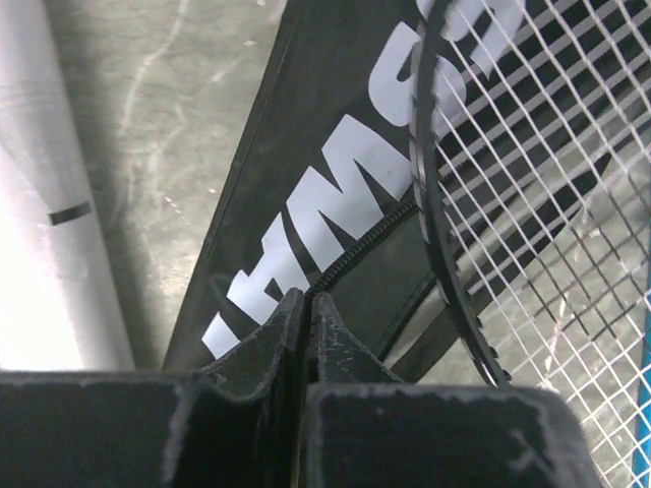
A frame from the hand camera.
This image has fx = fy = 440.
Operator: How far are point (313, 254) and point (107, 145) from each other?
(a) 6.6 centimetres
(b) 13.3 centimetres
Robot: (b) 13.3 centimetres
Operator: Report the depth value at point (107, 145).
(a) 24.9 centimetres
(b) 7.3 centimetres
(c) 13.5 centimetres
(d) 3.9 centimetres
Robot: (a) 24.9 centimetres
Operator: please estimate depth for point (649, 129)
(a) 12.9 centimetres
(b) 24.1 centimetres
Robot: (b) 24.1 centimetres
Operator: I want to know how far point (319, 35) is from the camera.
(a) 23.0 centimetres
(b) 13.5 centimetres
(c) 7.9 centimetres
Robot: (a) 23.0 centimetres
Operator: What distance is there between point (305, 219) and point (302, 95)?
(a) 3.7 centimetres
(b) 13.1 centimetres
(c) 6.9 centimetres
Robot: (c) 6.9 centimetres
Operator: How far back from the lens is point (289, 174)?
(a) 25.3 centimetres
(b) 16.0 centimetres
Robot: (a) 25.3 centimetres
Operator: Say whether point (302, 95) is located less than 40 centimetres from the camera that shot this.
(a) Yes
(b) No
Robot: (a) Yes
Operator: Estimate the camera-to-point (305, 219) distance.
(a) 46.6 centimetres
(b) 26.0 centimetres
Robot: (b) 26.0 centimetres
